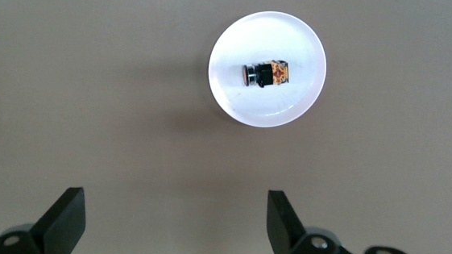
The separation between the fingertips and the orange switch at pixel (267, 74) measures 34.2 centimetres.
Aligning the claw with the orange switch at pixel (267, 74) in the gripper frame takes 11.7 centimetres right and 3.8 centimetres up.
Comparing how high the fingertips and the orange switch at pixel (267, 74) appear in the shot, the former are lower.
